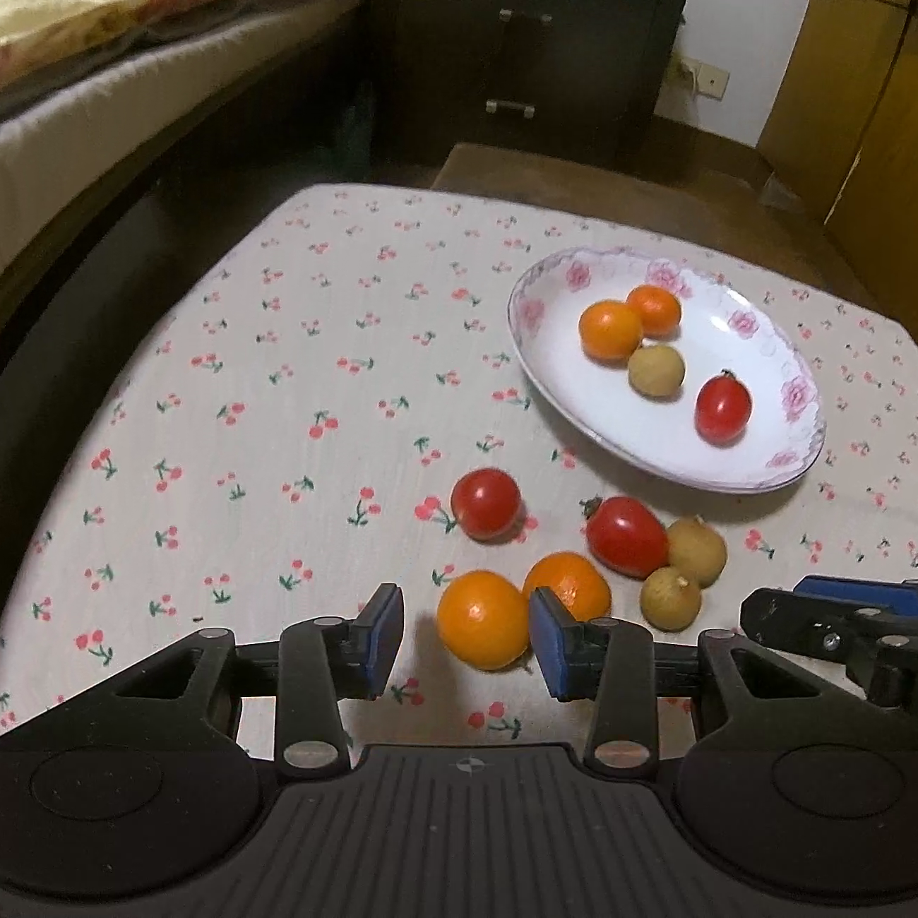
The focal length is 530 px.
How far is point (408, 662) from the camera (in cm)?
19.1
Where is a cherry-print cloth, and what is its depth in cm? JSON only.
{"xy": [272, 460], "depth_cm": 23.0}
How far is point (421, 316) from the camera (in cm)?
30.0
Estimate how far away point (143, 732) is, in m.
0.057
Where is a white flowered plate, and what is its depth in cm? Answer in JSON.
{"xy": [724, 332], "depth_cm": 30.9}
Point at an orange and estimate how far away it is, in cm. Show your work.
Pixel: (480, 616)
Edges: (482, 570), (482, 669)
Span in pixels = 669 - 570 = 99 px
Actual span ≈ 3.5 cm
Depth = focal length × actual span / span in pixels = 530 × 3.5 / 99 = 18.7 cm
